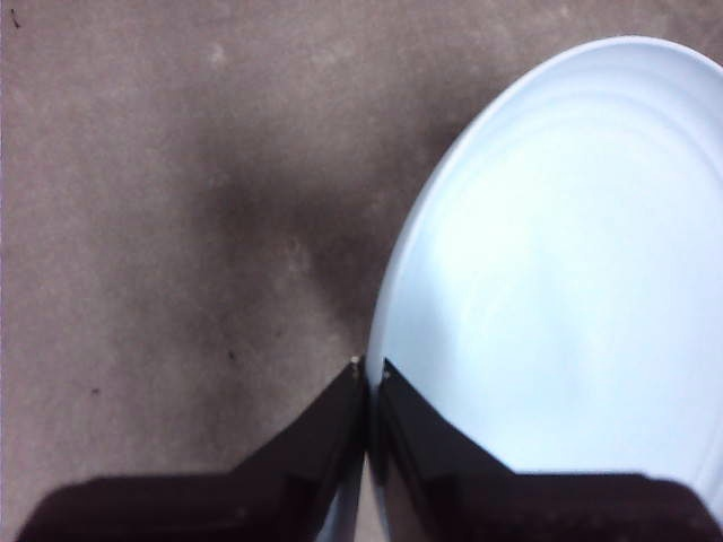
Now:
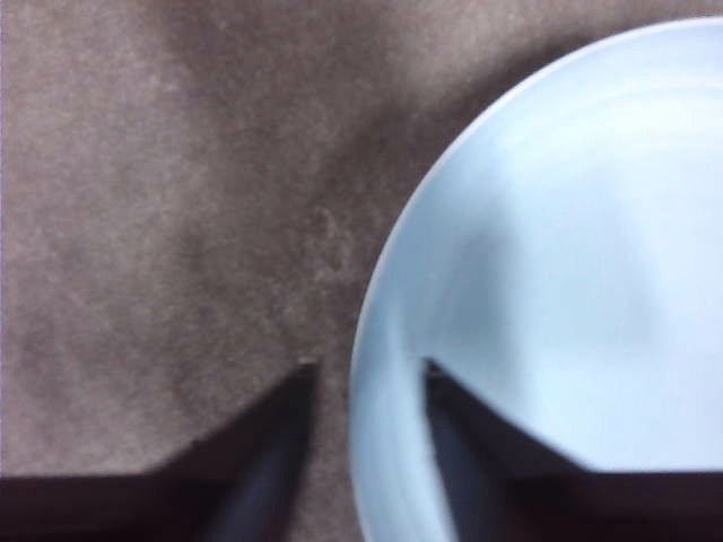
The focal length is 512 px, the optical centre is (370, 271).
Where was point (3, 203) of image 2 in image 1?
[128, 239]
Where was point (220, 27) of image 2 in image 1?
[241, 156]
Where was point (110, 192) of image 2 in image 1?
[184, 233]
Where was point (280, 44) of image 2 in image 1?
[270, 163]
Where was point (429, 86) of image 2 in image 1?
[343, 181]
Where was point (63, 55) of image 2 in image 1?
[161, 169]
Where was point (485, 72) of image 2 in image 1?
[369, 175]
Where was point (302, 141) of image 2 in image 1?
[282, 207]
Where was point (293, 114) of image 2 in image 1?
[277, 195]
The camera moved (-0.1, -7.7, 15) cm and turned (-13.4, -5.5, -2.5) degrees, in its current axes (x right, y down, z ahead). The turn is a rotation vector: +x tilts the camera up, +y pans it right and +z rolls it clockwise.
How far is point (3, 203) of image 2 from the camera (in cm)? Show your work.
In image 1: (128, 239)
Lens distortion: small
Corrected for the turn = (128, 239) rotated by (13.4, 5.5, 2.5) degrees = (181, 109)
Disparity in x = 181 - 3 = 178 px
Pixels from centre = 181 - 370 = -189 px
Depth = (focal length · move right - pixels from centre · move ahead) / disparity = (512 · (-0.1) - (-189) · 15) / 178 = (-51.2 - (-2835)) / 178 = 2783.8 / 178 = 15.6 cm
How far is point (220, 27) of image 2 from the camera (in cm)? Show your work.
In image 1: (241, 156)
Lens distortion: small
Corrected for the turn = (241, 156) rotated by (13.4, 5.5, 2.5) degrees = (292, 19)
Disparity in x = 292 - 220 = 72 px
Pixels from centre = 292 - 370 = -78 px
Depth = (focal length · move right - pixels from centre · move ahead) / disparity = (512 · (-0.1) - (-78) · 15) / 72 = (-51.2 - (-1170)) / 72 = 1118.8 / 72 = 15.5 cm
